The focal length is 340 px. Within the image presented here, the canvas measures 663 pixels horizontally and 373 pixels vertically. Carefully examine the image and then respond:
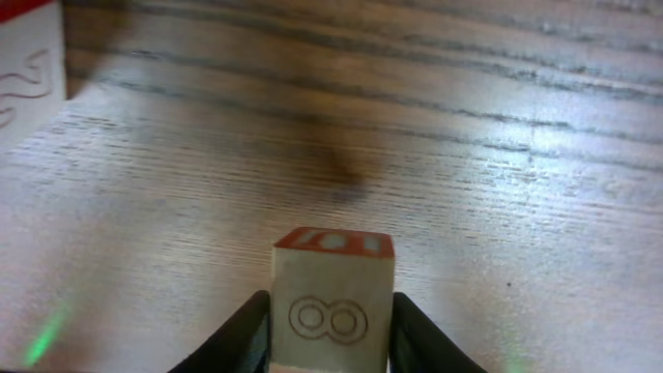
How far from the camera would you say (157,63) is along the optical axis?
0.085 metres

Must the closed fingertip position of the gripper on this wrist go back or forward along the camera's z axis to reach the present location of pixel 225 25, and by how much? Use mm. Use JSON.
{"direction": "back", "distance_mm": 18}

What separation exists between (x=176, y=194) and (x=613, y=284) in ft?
0.571

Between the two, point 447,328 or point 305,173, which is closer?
point 305,173

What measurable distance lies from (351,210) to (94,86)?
8.5cm

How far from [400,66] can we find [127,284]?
0.555 feet

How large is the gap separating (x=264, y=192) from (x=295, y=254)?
1.48 inches

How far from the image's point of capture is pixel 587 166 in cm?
9.6

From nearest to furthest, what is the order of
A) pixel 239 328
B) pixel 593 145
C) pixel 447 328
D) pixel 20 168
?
pixel 239 328
pixel 593 145
pixel 20 168
pixel 447 328

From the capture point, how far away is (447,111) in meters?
0.088

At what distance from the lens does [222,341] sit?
6.4 centimetres

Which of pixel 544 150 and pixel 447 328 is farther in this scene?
pixel 447 328

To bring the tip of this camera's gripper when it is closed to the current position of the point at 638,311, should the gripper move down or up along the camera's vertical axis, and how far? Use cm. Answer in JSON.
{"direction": "down", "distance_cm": 2.1}

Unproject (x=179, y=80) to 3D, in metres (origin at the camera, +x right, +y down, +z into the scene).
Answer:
(-0.039, -0.028, 0.088)

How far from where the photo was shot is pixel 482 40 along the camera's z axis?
7.5 centimetres

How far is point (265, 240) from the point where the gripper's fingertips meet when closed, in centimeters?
4.8

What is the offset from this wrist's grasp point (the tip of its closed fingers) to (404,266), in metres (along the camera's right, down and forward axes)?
(0.031, -0.001, 0.043)

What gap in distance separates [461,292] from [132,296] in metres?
0.168

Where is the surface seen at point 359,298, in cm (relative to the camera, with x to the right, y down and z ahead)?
(0.8, 2.7, 8.0)

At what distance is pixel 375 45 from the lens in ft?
0.255

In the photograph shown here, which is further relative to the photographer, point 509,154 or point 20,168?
point 20,168

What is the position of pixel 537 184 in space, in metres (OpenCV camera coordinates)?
(0.064, 0.000, 0.102)

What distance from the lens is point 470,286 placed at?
0.144 metres

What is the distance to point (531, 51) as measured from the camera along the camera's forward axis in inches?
2.97

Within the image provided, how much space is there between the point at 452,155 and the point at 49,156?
130 mm

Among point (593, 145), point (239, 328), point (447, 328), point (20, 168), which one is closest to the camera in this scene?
point (239, 328)

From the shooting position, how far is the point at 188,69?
0.281 feet
